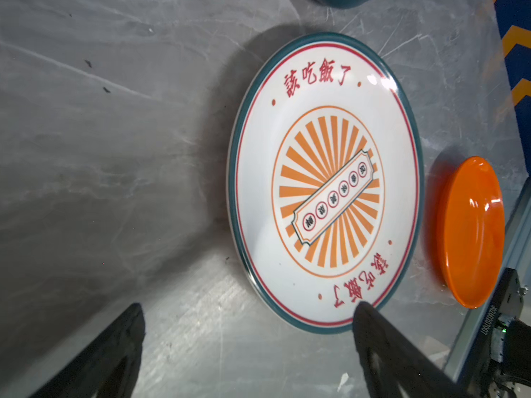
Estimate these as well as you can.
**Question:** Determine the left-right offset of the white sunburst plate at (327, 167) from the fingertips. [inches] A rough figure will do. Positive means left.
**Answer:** -2

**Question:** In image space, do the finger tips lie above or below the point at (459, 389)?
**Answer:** above

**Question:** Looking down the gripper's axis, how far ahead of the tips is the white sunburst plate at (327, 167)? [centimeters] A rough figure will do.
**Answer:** 9

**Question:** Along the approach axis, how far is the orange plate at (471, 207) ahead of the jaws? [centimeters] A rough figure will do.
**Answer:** 17

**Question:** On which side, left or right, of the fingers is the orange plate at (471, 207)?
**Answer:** right

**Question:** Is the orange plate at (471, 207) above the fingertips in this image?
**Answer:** yes

